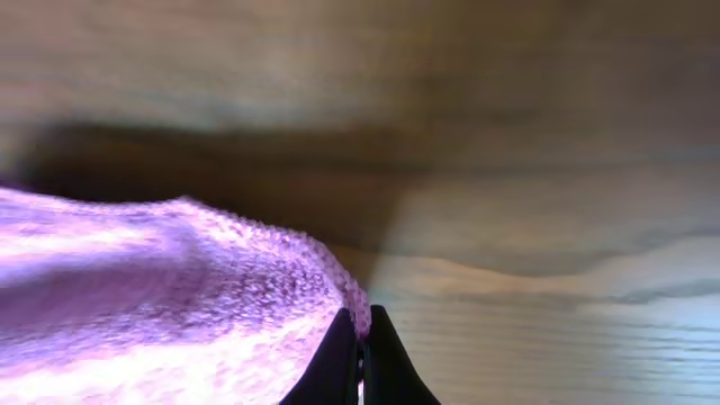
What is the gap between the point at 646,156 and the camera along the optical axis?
113mm

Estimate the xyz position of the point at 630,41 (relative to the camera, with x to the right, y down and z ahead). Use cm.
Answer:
(7.7, -4.5, 10.2)

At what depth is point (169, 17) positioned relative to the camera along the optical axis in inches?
4.19

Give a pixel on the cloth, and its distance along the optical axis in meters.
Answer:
[170,304], 0.116 meters

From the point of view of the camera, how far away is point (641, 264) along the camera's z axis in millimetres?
126

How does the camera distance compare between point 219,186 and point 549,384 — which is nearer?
point 219,186

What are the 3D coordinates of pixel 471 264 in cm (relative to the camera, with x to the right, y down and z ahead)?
(4.1, 2.3, 13.0)

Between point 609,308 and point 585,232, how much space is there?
34mm

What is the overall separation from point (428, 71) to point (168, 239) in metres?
0.094

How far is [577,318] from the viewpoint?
0.444 ft

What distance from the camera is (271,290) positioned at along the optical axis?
4.42 inches

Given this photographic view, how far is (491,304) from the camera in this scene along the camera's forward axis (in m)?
0.135

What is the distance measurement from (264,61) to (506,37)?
0.071m

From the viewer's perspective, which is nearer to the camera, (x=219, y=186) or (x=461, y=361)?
(x=219, y=186)

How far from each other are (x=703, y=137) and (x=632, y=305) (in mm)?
61

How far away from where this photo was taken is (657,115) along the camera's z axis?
109 millimetres

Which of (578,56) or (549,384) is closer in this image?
(578,56)

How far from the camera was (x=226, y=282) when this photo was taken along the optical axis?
114 mm
